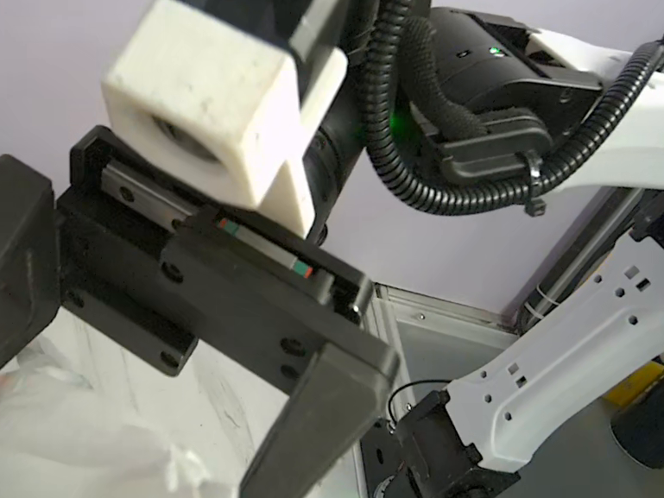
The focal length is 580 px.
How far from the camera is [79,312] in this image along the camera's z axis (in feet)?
0.660

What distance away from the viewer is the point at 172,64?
0.094m

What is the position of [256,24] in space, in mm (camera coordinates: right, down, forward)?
(-13, -36, 96)

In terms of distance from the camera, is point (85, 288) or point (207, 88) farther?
point (85, 288)

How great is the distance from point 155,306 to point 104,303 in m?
0.018

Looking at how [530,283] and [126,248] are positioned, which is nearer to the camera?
[126,248]

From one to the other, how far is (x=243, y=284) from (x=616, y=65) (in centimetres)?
22.2

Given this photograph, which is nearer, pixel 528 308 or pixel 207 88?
pixel 207 88

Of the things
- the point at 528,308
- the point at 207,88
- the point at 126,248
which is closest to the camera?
the point at 207,88

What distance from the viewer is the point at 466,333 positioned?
868 millimetres

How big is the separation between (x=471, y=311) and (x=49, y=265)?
78.8 centimetres

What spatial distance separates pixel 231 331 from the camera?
18.0 cm

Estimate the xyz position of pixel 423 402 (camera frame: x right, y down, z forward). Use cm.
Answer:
(7.2, 12.2, 54.2)

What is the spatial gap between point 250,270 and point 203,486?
0.262 feet

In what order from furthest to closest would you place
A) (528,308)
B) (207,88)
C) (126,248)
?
(528,308)
(126,248)
(207,88)

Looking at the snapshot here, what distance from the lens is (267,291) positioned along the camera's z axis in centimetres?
16.4

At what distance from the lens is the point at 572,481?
0.749 metres

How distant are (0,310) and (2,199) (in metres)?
0.031

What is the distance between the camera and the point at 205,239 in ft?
0.548

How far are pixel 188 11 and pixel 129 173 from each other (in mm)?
91

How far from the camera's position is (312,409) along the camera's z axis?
15.5cm

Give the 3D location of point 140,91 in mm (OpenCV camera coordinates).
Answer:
(-33, -25, 94)

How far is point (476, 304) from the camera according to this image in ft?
2.999
